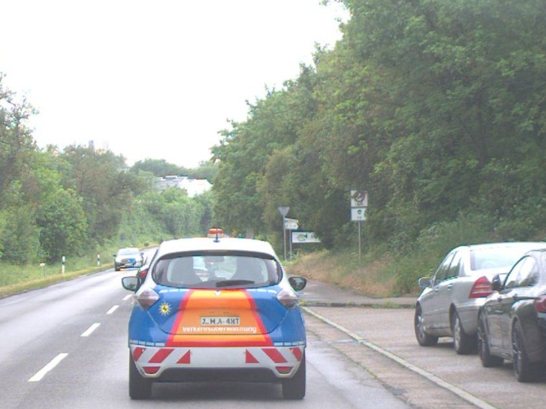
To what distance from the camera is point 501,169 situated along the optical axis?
58.8m

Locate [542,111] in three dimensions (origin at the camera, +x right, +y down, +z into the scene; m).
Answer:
(6.31, -2.16, 52.39)

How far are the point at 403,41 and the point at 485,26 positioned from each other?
2779 millimetres

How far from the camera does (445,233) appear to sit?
190 ft

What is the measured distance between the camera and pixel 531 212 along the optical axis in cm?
5431

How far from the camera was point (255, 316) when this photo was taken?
797 inches

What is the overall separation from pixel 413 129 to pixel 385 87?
12.1ft

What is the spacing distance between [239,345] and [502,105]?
38096 mm

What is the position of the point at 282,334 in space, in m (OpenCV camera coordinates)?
(0.09, 1.17, 20.16)

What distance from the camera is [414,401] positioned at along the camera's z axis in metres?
21.6

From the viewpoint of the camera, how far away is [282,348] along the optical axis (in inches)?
792

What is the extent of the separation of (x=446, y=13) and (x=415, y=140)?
3.46 meters

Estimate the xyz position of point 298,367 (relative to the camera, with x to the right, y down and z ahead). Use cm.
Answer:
(24, 148, 2018)

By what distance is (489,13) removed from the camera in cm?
5206

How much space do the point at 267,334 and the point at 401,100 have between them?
4068 cm

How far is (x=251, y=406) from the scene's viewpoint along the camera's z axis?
800 inches

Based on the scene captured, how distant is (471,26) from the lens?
5249 centimetres
